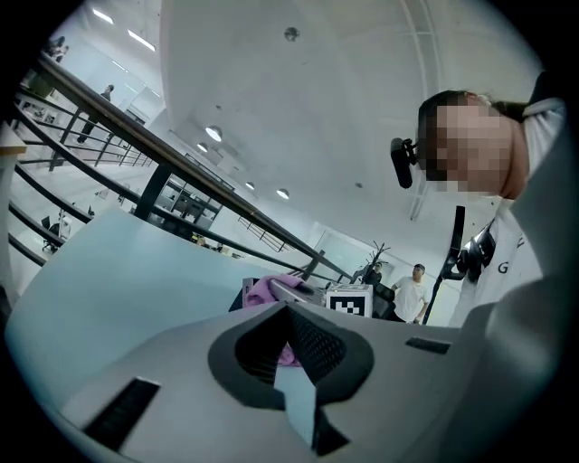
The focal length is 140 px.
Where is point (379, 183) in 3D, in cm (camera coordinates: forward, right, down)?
(343.0, 256.3, -141.5)

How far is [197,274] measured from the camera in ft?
1.134

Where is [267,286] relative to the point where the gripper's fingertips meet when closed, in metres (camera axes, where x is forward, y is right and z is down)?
(0.160, -0.056, 0.059)

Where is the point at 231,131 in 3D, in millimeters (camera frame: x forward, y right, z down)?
(4401, -2331, -3940)

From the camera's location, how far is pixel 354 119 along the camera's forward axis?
2222mm

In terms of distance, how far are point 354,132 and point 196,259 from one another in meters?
3.594

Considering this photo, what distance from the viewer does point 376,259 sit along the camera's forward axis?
80.37 inches

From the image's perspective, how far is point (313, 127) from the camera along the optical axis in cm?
300.0

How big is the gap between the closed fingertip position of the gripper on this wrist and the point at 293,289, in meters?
0.175

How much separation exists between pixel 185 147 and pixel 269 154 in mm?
4548

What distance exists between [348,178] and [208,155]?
20.823 ft

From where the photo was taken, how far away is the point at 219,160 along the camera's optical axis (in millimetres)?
6012

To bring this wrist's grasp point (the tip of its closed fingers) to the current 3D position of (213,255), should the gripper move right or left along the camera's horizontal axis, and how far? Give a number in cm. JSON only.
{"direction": "left", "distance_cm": 33.0}

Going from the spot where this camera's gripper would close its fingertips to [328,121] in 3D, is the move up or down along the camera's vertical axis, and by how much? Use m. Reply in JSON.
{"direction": "up", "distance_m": 2.625}

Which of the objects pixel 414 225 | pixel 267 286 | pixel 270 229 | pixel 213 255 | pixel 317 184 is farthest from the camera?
pixel 317 184

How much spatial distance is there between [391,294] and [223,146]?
7.787 meters

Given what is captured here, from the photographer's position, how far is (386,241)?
12.645 ft

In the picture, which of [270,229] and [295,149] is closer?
[270,229]

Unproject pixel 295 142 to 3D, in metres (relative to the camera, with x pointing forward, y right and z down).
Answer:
(3.851, 0.145, -2.820)

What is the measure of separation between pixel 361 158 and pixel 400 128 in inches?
52.71

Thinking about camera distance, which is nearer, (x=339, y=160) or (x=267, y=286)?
(x=267, y=286)

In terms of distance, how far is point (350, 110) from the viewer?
207.7 cm

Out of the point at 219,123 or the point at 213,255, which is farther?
the point at 219,123

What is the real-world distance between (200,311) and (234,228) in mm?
8756

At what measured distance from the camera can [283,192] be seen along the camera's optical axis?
16.898ft

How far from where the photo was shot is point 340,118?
236.3 cm

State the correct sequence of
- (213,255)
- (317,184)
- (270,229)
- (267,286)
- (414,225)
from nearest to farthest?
(267,286), (213,255), (270,229), (414,225), (317,184)
